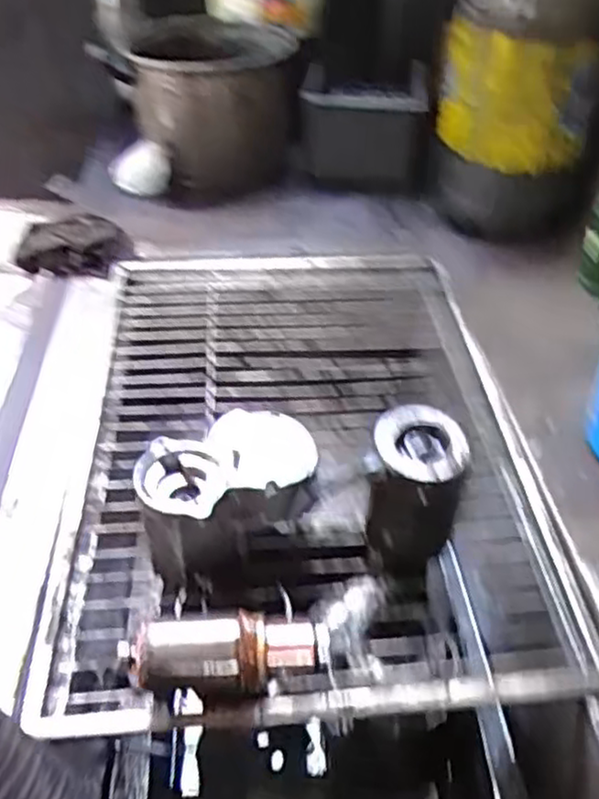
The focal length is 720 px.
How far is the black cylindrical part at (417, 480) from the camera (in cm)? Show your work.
Edge pixels: (421, 404), (408, 577)
Physical size ≈ 14.4 cm
Size in the image = √((421 − 408)² + (577 − 404)²) = 173 px
Depth = focal length × physical size ÷ size in the image = 720 × 14.4 ÷ 173 = 59.9 cm
